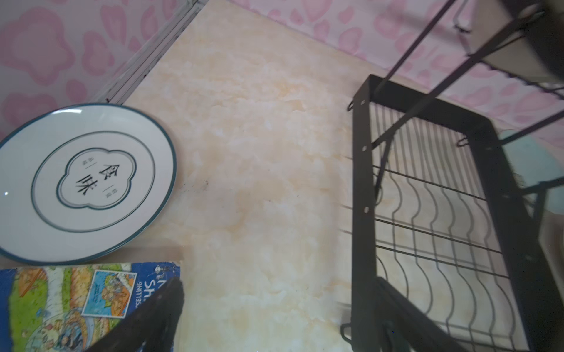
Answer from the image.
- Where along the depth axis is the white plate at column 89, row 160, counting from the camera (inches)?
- 10.4 in
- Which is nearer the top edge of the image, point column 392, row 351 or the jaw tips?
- the jaw tips
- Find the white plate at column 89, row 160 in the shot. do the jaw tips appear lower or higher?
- lower
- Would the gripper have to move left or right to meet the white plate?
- left
